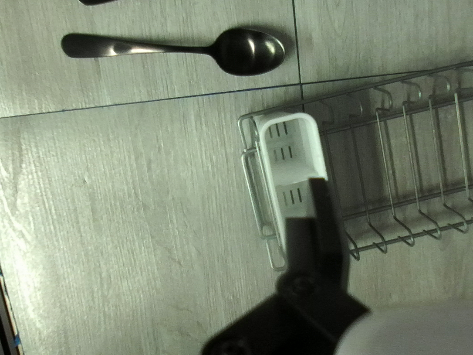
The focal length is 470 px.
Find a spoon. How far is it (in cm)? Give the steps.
Position in the image: (246, 50)
Edge pixels: (64, 52), (284, 52)
Apparent span = 284 − 64 = 220 px
Physical span ≈ 19.5 cm
Distance from the camera = focal length × physical span / apparent span = 470 × 19.5 / 220 = 41.7 cm
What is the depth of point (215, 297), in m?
0.485
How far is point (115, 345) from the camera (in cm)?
48.5
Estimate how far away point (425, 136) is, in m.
0.470
